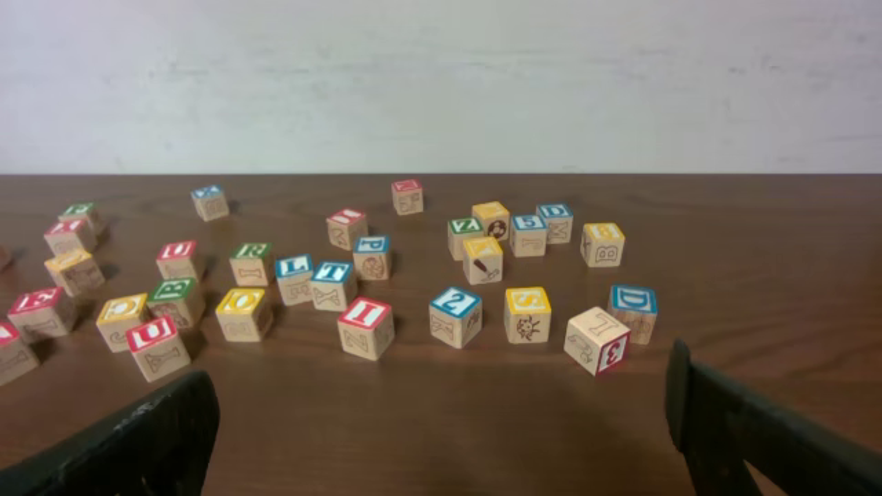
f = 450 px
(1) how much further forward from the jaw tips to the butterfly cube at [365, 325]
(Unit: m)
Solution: Still 0.192m.
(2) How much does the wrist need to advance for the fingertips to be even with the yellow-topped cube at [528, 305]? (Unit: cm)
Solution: It's 20.8cm.
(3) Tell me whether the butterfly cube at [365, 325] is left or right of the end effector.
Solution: Left, as far as I can tell.
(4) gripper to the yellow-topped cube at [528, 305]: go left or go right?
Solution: Going by the photo, right.
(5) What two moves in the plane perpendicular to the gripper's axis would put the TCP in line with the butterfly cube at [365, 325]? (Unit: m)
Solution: You'd move 0.051m left and 0.111m down.
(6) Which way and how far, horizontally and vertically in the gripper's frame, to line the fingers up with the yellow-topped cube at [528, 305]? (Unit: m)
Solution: It's 0.066m right and 0.104m down.
